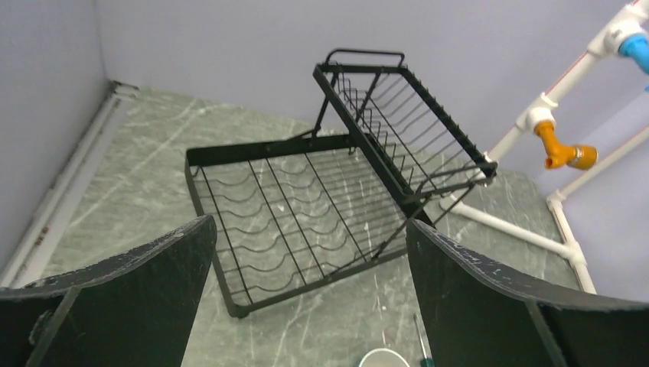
[INFO] farther from viewpoint the spot at x=477, y=180 vs the spot at x=258, y=86: the spot at x=258, y=86
[INFO] greater camera distance (the spot at x=277, y=53, the spot at x=47, y=203): the spot at x=277, y=53
[INFO] the spot at x=216, y=132 vs the spot at x=507, y=204 closest: the spot at x=216, y=132
[INFO] range to the spot at x=55, y=49: 501 millimetres
[INFO] the spot at x=216, y=132 to the spot at x=55, y=49 straight line: 290 millimetres
[INFO] straight-line distance the spot at x=258, y=86 to the spot at x=47, y=203: 447 millimetres
